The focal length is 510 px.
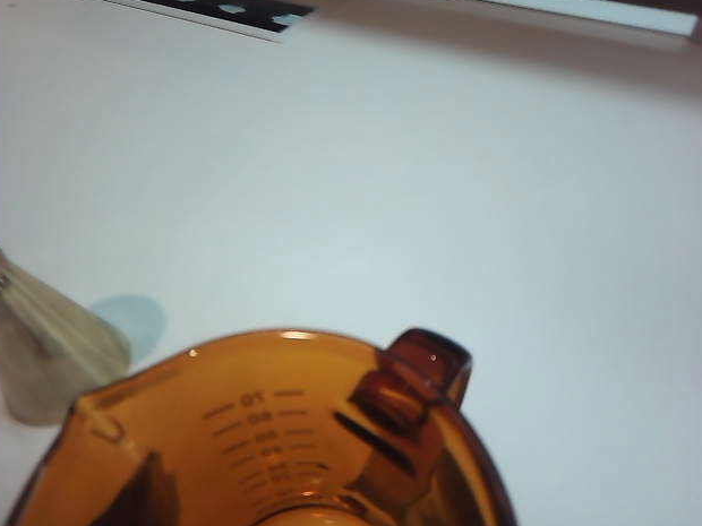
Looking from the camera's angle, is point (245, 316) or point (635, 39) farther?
point (635, 39)

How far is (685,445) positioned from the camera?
191 millimetres

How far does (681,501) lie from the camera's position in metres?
0.178

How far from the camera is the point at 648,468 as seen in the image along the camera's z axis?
0.610ft

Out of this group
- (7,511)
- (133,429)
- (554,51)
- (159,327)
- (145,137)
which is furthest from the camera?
(554,51)

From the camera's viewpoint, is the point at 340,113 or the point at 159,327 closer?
the point at 159,327

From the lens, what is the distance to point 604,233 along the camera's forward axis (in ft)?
0.884

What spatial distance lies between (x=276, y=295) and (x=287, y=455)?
0.540 ft

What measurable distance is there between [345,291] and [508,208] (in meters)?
0.106

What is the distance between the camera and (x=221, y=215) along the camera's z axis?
0.955ft

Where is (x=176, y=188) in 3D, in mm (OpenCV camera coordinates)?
(-104, -45, 309)

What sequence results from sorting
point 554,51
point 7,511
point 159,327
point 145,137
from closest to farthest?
point 7,511 < point 159,327 < point 145,137 < point 554,51

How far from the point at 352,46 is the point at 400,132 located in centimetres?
13.2

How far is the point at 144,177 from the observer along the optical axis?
318mm

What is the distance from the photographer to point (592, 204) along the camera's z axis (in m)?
0.285

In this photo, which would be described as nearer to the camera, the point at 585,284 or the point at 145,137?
the point at 585,284

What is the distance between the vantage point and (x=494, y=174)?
0.307m

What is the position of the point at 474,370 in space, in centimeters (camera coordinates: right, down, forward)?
(5.2, 4.5, 21.7)

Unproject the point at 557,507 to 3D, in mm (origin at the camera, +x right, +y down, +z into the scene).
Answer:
(71, 84, 178)

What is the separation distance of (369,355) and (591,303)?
0.639 feet

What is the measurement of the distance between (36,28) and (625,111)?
1.657 ft

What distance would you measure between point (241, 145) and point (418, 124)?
0.118m

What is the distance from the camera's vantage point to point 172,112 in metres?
0.368
